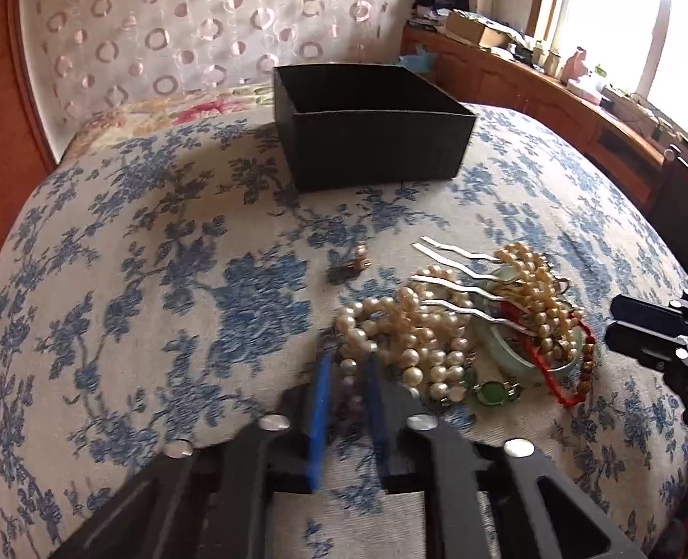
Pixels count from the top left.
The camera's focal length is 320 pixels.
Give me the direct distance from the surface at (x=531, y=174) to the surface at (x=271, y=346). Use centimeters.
28 cm

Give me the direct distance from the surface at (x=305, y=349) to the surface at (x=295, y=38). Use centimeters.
210 cm

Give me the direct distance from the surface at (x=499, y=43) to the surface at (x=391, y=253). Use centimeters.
184 cm

